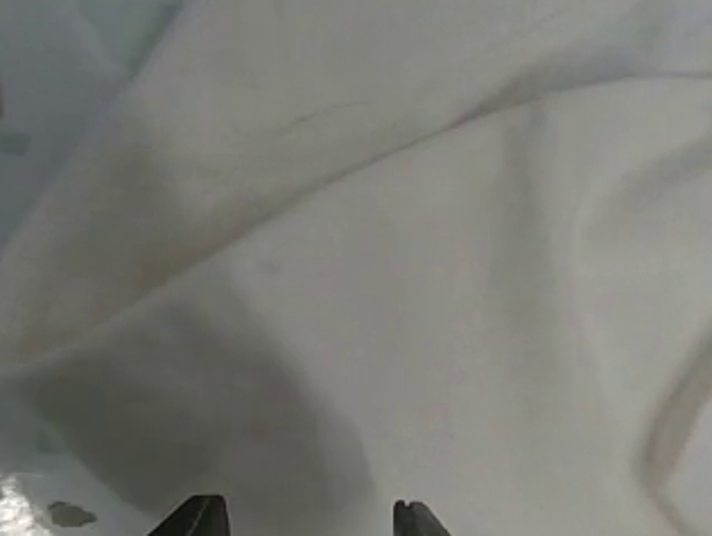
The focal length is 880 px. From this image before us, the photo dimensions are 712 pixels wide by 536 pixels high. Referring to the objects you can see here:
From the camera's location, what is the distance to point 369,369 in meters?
0.165

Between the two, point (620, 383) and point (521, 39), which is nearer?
point (521, 39)

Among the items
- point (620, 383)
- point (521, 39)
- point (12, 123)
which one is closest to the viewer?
point (12, 123)

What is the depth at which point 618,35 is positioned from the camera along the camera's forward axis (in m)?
0.170

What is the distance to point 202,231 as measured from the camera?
0.152m

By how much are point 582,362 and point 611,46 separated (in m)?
0.063

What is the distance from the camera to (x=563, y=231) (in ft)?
0.573

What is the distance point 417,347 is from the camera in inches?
6.68

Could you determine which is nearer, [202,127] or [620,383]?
[202,127]

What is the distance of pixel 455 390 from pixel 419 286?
2.4 centimetres

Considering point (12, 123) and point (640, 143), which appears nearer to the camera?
point (12, 123)

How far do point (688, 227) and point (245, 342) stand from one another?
9.7 centimetres

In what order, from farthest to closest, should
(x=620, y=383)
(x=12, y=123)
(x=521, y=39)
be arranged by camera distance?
(x=620, y=383)
(x=521, y=39)
(x=12, y=123)

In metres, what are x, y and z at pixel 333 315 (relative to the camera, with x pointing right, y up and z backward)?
(-0.004, -0.009, -0.159)

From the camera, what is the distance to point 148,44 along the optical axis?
147 mm

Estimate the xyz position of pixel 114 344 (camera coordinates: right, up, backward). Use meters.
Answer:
(-0.041, -0.013, -0.148)

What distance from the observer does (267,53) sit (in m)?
0.149

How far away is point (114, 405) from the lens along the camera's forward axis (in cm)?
15.4

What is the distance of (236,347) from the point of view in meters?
0.153

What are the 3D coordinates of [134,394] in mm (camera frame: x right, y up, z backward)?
(-39, -22, -153)

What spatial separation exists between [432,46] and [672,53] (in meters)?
0.051

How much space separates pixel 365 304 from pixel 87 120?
2.24 inches

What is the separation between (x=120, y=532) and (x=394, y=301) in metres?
0.069
